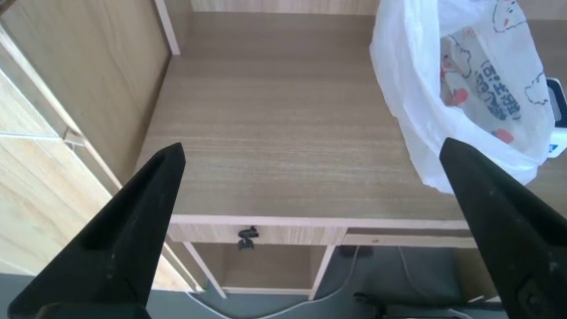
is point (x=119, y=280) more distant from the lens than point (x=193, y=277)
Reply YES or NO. NO
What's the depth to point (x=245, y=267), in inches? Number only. 38.3
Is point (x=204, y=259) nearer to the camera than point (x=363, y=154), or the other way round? point (x=363, y=154)
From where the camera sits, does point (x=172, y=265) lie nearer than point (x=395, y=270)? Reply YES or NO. YES
